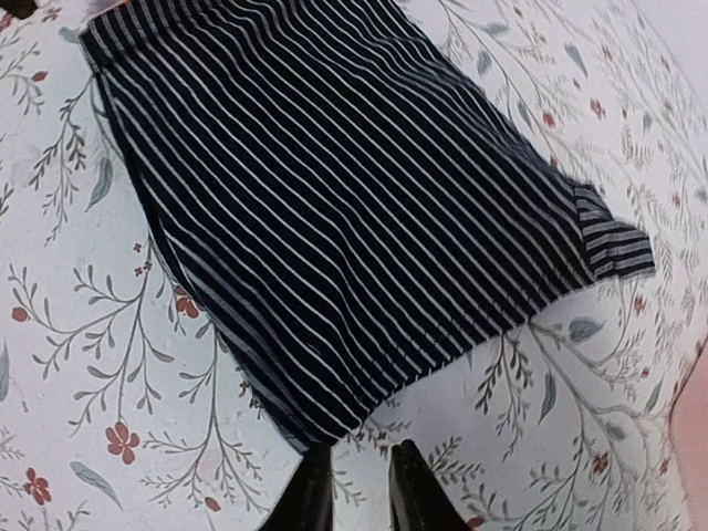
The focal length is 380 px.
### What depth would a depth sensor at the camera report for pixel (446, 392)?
Around 164 millimeters.

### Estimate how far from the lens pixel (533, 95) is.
206 millimeters.

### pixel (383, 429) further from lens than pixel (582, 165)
no

